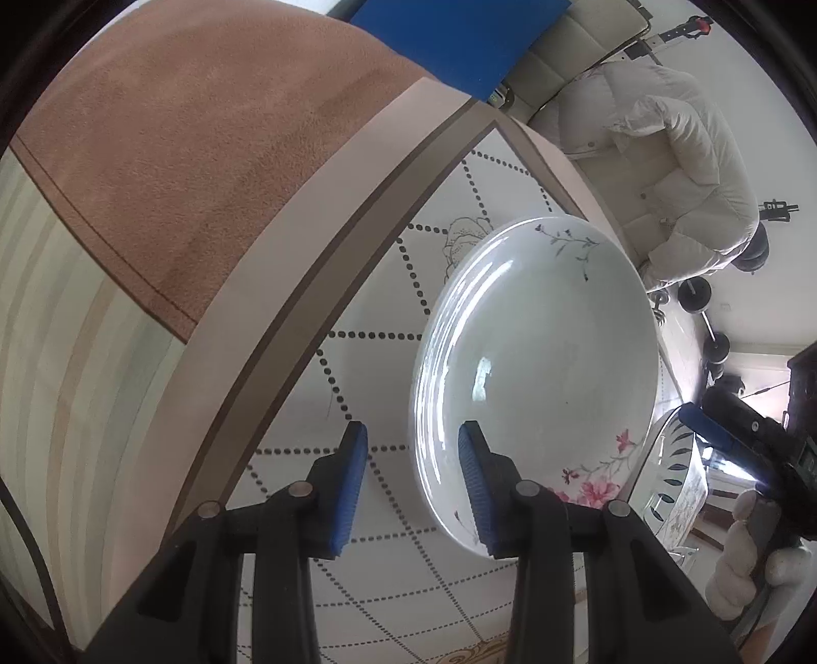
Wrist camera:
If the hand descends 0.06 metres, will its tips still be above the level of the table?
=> No
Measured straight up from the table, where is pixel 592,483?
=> It's 0.042 metres up.
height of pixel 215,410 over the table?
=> It's 0.000 metres up.
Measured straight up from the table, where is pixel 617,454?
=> Its height is 0.047 metres.
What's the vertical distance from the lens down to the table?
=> It's 0.147 metres up.
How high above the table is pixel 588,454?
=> It's 0.039 metres up.
